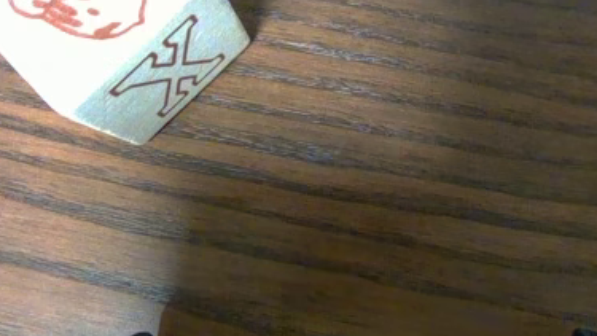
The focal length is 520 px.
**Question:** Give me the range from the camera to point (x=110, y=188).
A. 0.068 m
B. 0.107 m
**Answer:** B.

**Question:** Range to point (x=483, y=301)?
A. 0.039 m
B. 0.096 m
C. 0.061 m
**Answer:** B.

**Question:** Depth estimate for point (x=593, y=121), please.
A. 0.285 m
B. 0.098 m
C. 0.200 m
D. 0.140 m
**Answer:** B.

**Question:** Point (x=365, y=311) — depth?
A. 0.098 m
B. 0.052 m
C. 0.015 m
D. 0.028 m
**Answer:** A.

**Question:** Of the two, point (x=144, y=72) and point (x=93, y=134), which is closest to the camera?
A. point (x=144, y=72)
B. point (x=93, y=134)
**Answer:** A.

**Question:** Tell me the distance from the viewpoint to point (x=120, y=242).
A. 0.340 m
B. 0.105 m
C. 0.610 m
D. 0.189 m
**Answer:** B.

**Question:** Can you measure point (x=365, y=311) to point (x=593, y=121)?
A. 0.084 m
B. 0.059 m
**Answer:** B.

